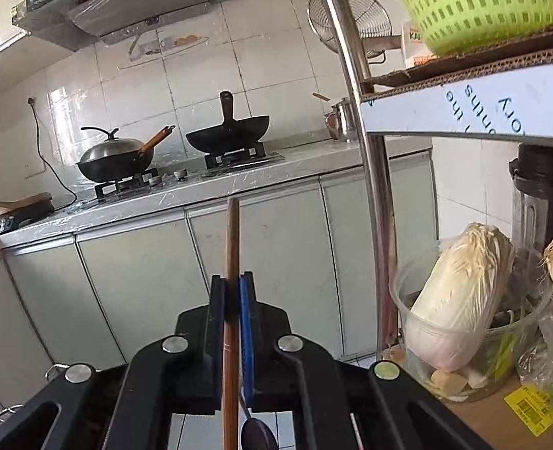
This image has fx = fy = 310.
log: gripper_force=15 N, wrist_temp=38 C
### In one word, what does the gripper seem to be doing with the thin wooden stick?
Holding

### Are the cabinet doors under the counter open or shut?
The cabinet doors are shut.

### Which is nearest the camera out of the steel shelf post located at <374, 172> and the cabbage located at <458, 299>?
The cabbage.

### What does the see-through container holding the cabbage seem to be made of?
Clear plastic

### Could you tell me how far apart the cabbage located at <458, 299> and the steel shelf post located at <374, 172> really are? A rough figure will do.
200 millimeters.

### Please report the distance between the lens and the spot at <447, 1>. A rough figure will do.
130 millimeters.

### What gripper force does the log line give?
15 N

